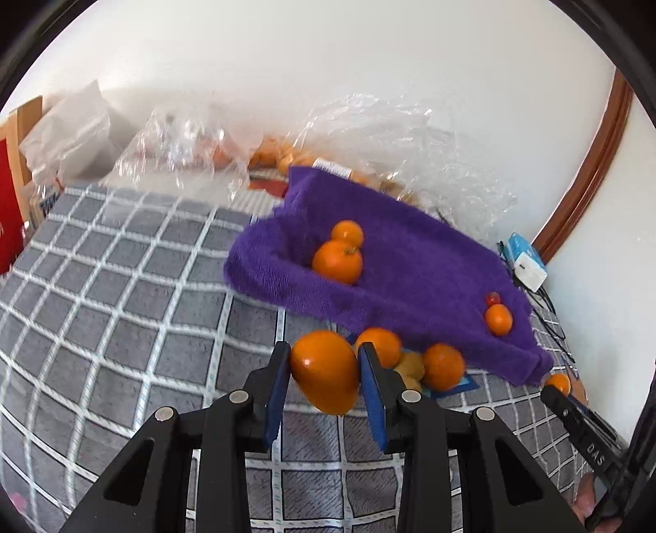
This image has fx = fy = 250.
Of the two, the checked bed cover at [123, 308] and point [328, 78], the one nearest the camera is the checked bed cover at [123, 308].
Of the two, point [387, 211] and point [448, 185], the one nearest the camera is point [387, 211].
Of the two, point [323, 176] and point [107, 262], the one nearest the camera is point [107, 262].
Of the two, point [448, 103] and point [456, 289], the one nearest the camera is point [456, 289].
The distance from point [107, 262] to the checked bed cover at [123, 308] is 0.055 meters.
